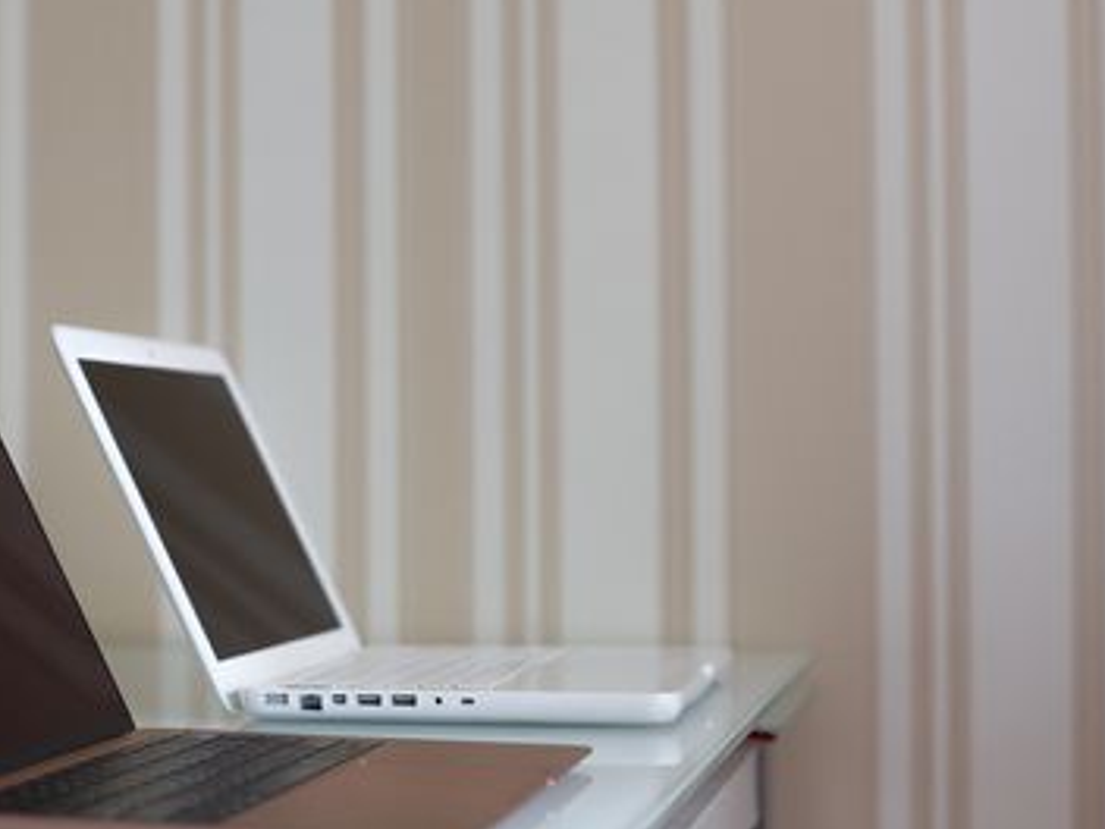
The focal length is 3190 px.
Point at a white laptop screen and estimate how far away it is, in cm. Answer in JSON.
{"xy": [211, 507], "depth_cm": 161.7}
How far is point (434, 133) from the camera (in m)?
1.867
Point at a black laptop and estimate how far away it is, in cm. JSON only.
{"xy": [7, 626], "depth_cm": 133.8}
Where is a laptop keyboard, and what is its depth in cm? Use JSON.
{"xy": [177, 777], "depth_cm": 126.5}
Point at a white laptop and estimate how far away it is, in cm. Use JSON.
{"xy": [284, 579], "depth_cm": 167.5}
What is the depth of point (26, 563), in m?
1.384
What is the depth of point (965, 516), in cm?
178.7
